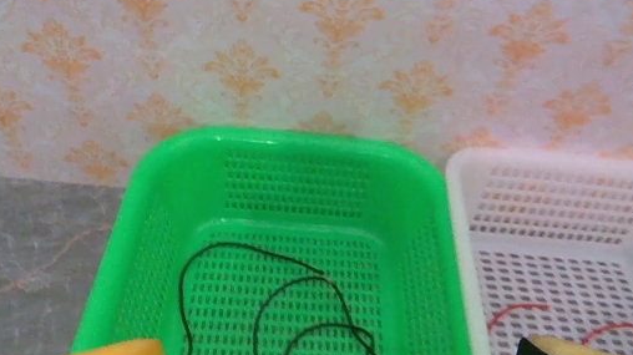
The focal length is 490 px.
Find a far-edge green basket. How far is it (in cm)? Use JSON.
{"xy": [283, 141], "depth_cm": 43.5}
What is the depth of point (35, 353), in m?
0.39
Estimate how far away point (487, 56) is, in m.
0.38
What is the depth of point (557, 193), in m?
0.47
